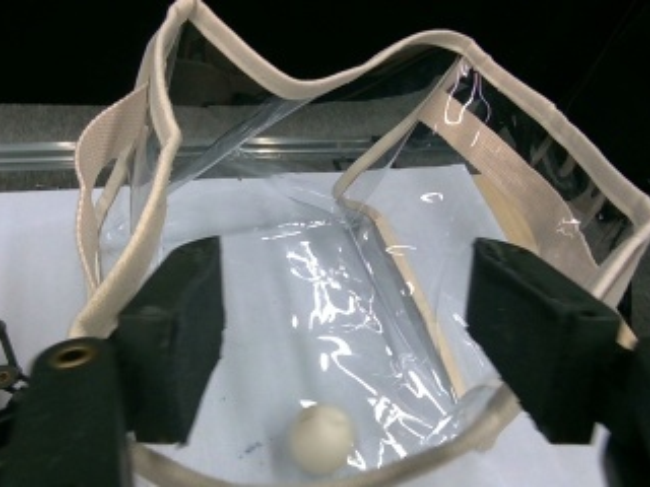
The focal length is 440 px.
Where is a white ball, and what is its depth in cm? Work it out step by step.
Pixel: (321, 433)
Edges: (291, 439), (352, 439)
Apparent span = 352 - 291 = 61 px
True span ≈ 3.9 cm
Depth = focal length * true span / apparent span = 440 * 3.9 / 61 = 28.1 cm
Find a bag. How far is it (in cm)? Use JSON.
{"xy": [348, 240], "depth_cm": 39.0}
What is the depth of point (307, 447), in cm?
27.9
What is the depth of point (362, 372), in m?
0.32
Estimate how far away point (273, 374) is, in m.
0.31
